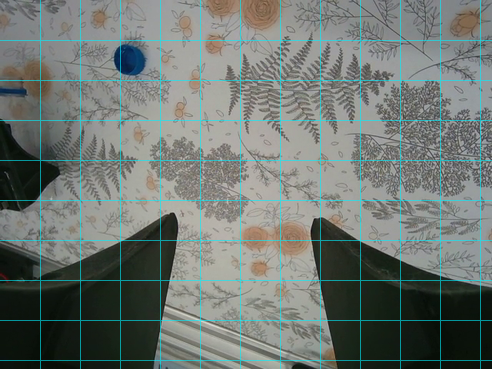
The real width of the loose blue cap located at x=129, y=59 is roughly 34 mm.
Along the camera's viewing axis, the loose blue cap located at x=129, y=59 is 330 mm out.
